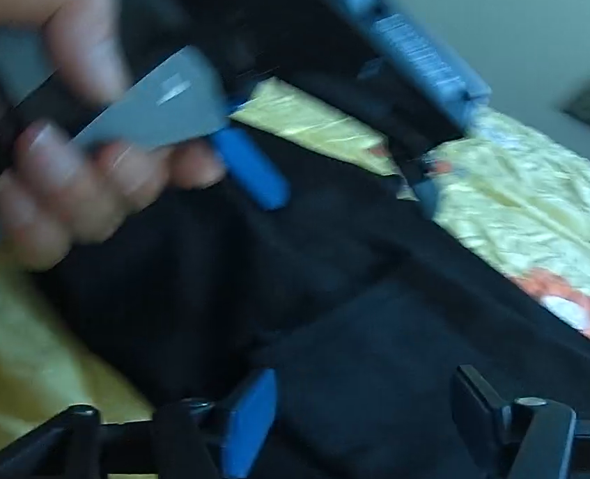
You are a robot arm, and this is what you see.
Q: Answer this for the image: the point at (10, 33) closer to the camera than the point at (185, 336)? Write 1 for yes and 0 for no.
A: 1
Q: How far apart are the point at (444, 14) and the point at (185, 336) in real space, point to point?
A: 60.7 inches
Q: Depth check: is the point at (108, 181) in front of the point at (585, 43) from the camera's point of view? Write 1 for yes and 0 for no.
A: 1
